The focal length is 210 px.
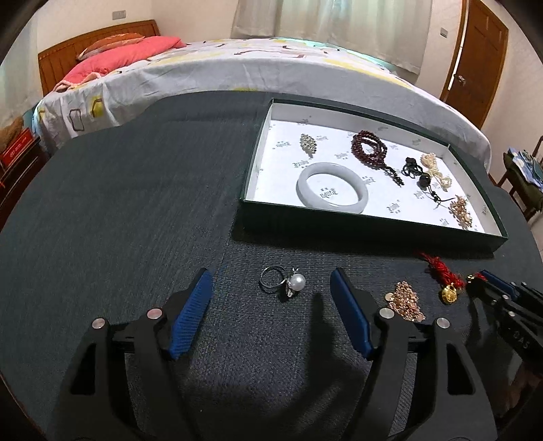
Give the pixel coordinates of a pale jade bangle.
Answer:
(332, 192)

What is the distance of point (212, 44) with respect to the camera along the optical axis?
891 millimetres

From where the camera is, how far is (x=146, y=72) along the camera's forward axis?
416 mm

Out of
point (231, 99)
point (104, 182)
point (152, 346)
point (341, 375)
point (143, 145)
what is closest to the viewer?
point (152, 346)

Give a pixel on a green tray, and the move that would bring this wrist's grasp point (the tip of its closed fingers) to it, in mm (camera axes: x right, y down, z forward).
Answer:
(373, 228), offset (74, -28, 7)

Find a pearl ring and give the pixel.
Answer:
(284, 282)

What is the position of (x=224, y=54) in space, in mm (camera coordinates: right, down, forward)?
(-147, -514, 490)

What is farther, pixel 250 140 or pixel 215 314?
pixel 250 140

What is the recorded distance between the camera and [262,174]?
203 mm

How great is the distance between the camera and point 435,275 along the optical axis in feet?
0.465

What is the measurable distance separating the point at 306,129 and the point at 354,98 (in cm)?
26.5

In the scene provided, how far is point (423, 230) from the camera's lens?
0.134 m

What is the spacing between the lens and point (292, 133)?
0.260m

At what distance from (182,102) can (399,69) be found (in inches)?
77.10

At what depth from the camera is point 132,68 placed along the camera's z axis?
49.3 cm

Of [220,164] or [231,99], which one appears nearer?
[220,164]

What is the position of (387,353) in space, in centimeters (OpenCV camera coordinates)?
(3.9, 4.5, 5.1)

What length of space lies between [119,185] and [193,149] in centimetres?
9.8

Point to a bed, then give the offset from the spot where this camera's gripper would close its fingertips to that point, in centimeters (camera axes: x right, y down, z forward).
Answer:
[238, 71], offset (-8.2, -39.8, 28.8)

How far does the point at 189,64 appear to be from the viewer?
1.354ft

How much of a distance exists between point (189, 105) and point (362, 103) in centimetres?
39.5

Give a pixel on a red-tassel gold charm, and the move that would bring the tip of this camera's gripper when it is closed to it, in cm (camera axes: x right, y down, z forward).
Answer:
[445,283], offset (15.5, 2.3, 0.1)

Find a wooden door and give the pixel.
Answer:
(475, 61)
